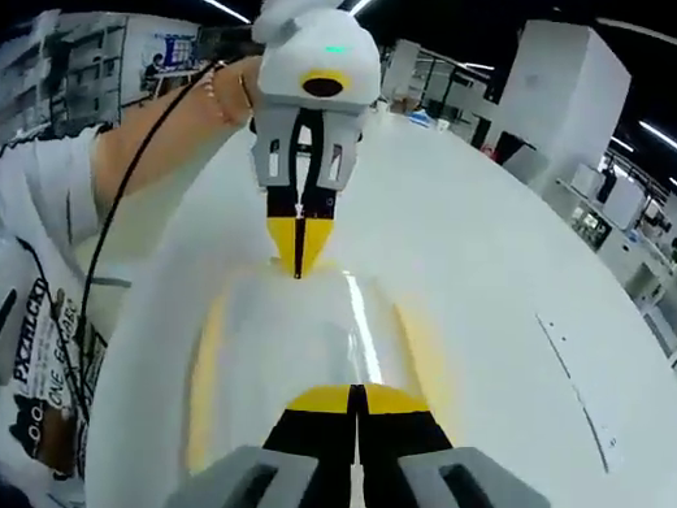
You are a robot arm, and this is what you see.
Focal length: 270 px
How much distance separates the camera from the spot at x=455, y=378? around 247 millimetres
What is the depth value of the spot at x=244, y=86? around 193 millimetres
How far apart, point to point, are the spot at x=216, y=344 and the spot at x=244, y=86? around 232 millimetres
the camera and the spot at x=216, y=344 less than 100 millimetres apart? no
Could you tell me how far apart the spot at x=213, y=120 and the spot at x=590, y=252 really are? around 1093 millimetres
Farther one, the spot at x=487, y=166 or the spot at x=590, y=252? the spot at x=487, y=166
